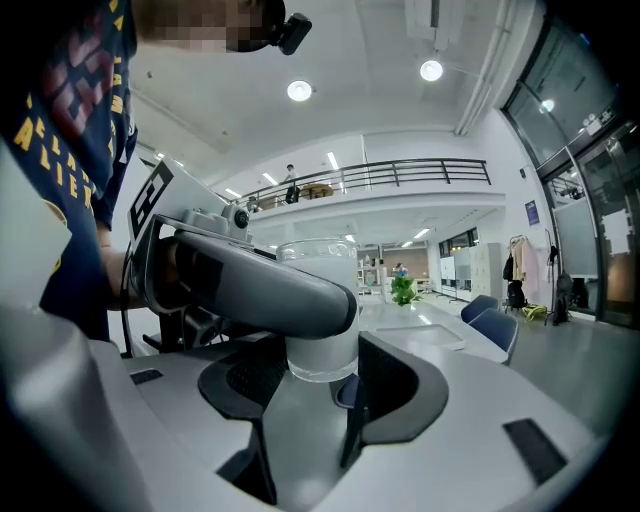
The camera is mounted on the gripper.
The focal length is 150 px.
Guess how far the point at x=331, y=162 is from the lens.
(A) 38 feet
(B) 19 feet
Answer:
(B) 19 feet
Calculate the distance from the point at x=331, y=162 to the point at x=416, y=171.
(A) 12 feet
(B) 24 feet
Answer:
(A) 12 feet
At what distance from the camera does the point at x=437, y=180 appear?
(A) 10 feet
(B) 5 feet
Answer:
(A) 10 feet
Which is farther out, the point at x=328, y=167 or the point at x=424, y=171?
(A) the point at x=424, y=171
(B) the point at x=328, y=167
Answer:
(B) the point at x=328, y=167
What's the depth of the point at x=381, y=130 in this frame?
(A) 17 feet
(B) 7 feet
(C) 26 feet
(D) 11 feet
Answer:
(D) 11 feet
what is distance of the point at x=416, y=171 to the camera
(A) 10 feet
(B) 17 feet
(C) 28 feet
Answer:
(A) 10 feet
